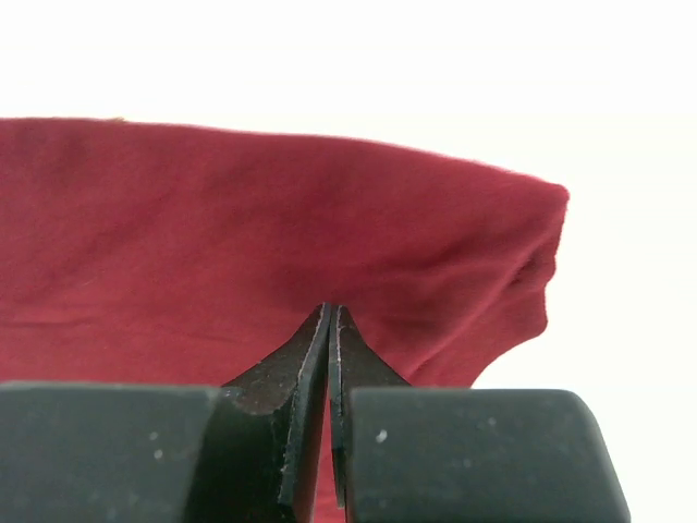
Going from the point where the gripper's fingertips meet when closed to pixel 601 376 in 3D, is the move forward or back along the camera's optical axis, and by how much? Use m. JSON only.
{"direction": "forward", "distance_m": 0.021}

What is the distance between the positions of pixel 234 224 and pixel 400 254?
56 mm

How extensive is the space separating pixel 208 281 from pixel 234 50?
7.6 cm

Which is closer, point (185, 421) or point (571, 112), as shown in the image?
point (185, 421)

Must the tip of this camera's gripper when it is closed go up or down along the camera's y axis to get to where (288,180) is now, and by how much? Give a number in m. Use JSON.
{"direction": "up", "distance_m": 0.044}

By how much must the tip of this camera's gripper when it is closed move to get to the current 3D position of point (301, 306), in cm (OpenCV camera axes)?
(-1.1, -0.2, 0.7)

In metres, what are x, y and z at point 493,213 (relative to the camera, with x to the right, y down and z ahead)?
(0.045, -0.017, 0.131)

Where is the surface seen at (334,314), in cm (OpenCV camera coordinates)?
(-0.4, 1.4, 13.3)

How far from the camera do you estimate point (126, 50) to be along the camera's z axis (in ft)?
0.385

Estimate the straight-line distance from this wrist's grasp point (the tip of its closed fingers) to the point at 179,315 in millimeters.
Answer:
59

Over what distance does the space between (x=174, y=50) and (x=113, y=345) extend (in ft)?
0.379

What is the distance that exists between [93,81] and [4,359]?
126 mm

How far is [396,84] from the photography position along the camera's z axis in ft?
0.389

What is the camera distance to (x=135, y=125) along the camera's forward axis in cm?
12.6

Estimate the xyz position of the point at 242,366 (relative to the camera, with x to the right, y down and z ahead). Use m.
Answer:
(-0.043, 0.040, 0.173)

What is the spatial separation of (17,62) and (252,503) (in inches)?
5.49

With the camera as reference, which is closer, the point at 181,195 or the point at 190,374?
the point at 181,195

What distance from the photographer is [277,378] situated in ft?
0.272

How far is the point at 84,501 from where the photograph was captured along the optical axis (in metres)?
0.028

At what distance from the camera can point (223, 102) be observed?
0.404 feet

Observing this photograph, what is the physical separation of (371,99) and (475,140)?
3.3 cm

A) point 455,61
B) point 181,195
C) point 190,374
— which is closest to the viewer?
point 455,61

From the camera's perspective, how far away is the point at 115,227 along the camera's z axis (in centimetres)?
14.2

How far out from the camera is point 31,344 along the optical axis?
17.1 cm

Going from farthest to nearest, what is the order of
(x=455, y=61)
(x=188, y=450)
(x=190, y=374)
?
(x=190, y=374), (x=455, y=61), (x=188, y=450)

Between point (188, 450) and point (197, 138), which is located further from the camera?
point (197, 138)

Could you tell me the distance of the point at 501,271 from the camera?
5.50 inches
